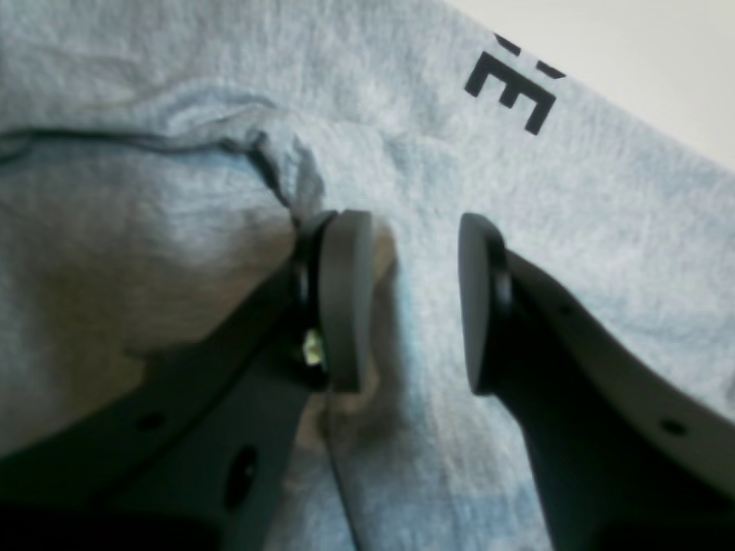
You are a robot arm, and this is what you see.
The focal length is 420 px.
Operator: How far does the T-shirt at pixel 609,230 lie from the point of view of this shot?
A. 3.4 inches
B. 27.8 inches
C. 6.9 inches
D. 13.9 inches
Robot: C.
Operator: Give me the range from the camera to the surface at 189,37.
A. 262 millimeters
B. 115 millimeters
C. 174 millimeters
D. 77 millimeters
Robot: C.
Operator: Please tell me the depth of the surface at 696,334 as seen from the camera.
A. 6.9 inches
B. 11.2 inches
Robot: A.
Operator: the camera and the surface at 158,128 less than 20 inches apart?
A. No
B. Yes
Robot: B.
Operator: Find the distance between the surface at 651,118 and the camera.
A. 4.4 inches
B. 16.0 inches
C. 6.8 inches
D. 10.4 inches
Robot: C.
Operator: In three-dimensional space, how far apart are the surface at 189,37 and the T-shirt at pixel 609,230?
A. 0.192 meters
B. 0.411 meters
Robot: A.
